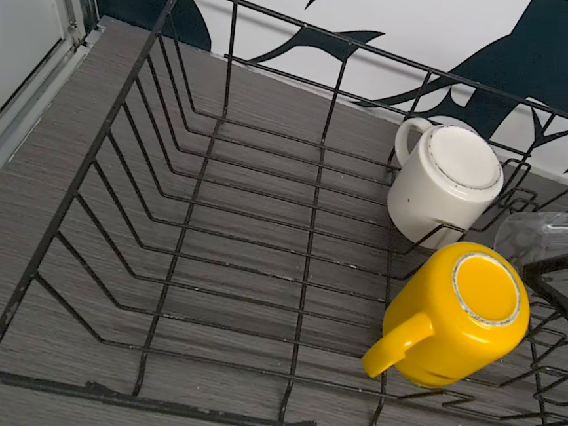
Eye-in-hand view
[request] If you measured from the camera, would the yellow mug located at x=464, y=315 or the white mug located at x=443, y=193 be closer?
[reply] The yellow mug
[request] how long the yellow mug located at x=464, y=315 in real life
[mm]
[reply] Around 110 mm
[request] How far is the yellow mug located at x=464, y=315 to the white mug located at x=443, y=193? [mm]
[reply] Around 118 mm
